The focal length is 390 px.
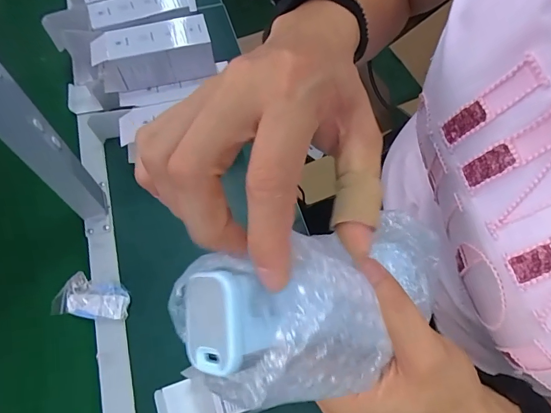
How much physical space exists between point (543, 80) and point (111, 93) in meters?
0.642

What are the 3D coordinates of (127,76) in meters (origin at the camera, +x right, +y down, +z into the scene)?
(-0.236, -0.207, 0.628)

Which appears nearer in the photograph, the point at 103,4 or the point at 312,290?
the point at 312,290

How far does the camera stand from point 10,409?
72.8 centimetres

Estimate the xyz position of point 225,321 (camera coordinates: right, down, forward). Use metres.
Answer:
(-0.019, 0.043, 0.149)

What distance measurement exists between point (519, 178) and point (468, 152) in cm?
2.7

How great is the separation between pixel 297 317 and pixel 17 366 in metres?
0.810

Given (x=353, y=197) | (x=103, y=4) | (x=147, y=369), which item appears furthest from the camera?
(x=103, y=4)

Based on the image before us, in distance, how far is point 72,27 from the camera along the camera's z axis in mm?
616

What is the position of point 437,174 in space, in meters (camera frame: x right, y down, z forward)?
(0.096, -0.019, 0.229)

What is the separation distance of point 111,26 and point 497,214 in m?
0.633

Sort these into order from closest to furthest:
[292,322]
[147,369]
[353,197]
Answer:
[292,322] < [353,197] < [147,369]

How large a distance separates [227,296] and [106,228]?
53.9 centimetres

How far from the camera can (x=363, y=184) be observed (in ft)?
0.552

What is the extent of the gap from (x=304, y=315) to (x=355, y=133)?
0.084 metres

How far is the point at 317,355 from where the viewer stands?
0.494 ft

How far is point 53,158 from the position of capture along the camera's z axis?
0.507m

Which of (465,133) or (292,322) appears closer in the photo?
(292,322)

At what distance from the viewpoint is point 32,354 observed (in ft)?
2.474

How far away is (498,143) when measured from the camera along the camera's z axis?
187 mm

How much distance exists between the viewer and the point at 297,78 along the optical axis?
0.146m

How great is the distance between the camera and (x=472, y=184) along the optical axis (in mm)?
200

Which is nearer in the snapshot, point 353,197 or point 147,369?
point 353,197
